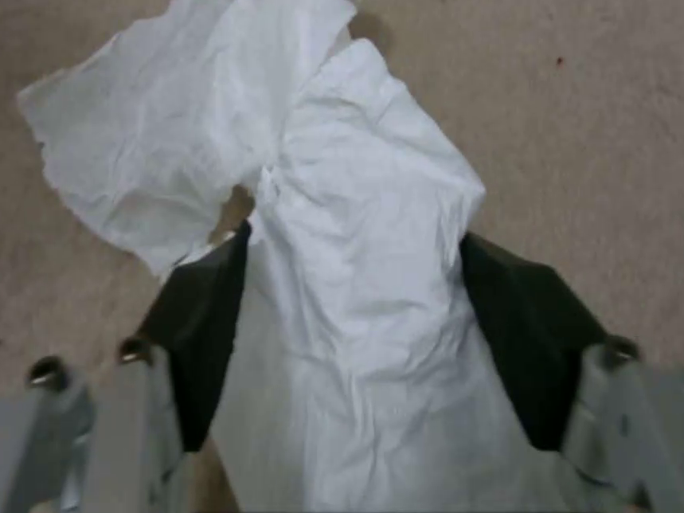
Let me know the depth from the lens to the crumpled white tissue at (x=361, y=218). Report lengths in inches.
5.1 in.
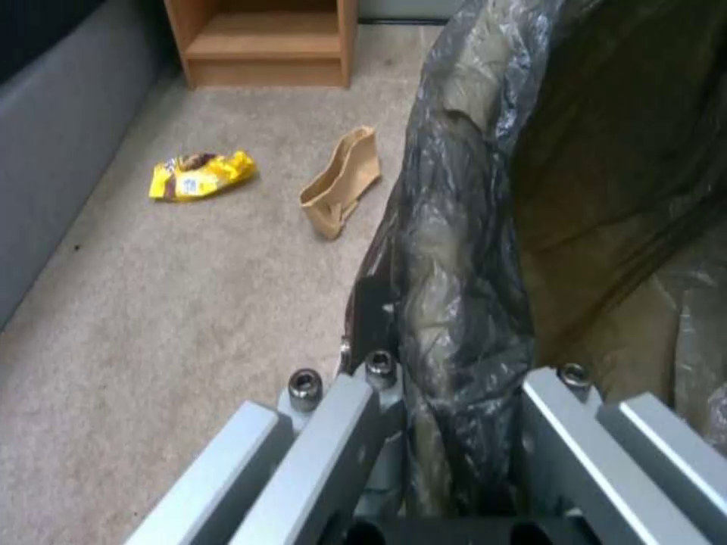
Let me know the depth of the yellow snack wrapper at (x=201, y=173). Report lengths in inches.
26.2 in.
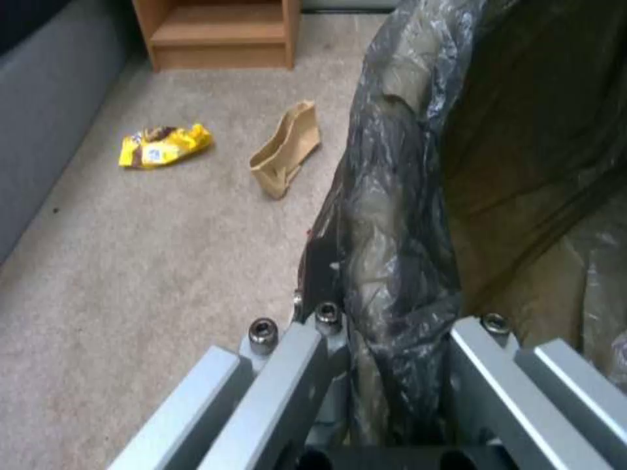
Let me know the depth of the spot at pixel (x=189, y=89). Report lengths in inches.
33.0 in.
